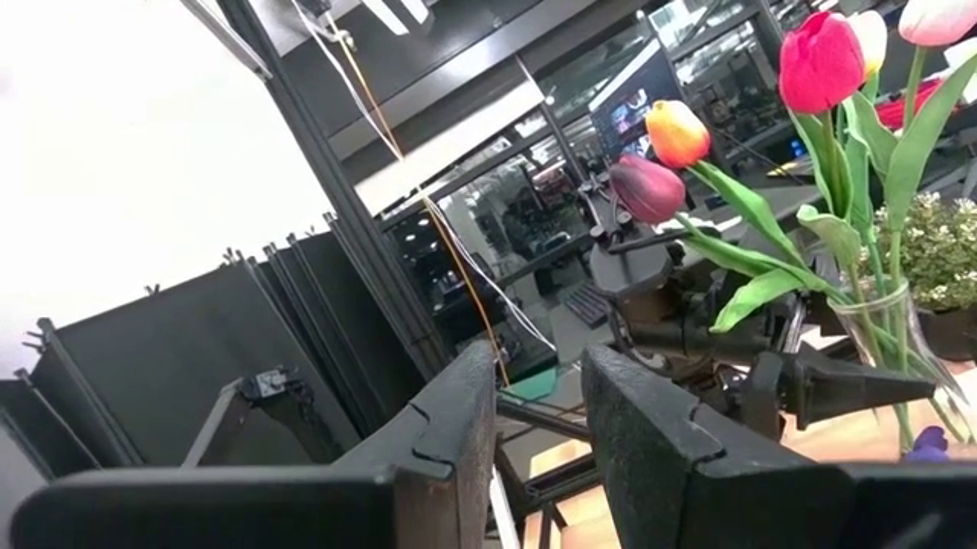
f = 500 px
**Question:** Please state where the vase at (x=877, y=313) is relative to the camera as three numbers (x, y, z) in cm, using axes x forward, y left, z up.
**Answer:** (32.0, -24.8, -2.5)

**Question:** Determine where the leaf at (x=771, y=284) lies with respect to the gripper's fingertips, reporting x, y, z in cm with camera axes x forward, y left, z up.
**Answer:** (22.9, -17.8, 1.3)

